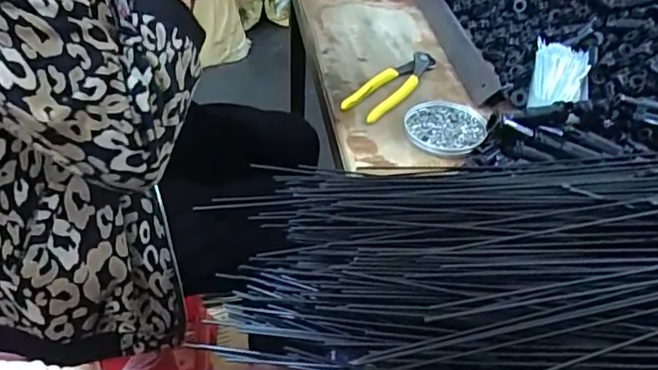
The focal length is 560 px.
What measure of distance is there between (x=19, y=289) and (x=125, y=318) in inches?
4.66

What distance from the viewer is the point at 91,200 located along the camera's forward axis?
59.0cm

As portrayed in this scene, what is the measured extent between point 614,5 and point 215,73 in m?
1.60

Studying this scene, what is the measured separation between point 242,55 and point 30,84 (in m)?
1.70

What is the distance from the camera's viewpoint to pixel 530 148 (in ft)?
1.88

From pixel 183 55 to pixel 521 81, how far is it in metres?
0.39

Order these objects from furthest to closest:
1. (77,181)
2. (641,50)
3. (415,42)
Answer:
1. (415,42)
2. (641,50)
3. (77,181)

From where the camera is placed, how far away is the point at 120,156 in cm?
50.0

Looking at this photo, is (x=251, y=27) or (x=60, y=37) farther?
(x=251, y=27)

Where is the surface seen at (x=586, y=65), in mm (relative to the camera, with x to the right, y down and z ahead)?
(307, -142, 667)

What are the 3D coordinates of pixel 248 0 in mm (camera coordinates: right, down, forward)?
(-313, -716, 2183)

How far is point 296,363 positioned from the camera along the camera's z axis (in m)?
0.62

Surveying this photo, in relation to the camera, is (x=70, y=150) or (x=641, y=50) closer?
(x=70, y=150)

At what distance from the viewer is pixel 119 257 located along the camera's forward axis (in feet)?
2.00

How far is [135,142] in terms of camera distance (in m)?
0.50

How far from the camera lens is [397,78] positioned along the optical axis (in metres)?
0.69

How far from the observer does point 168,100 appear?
519 mm

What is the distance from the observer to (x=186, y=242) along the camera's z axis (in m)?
0.68

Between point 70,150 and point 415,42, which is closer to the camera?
point 70,150

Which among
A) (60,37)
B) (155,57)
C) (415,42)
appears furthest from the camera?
(415,42)

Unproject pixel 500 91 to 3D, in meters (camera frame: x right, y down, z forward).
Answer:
(0.201, -0.109, 0.657)

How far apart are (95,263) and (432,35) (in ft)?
1.78

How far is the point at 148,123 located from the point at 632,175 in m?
0.45
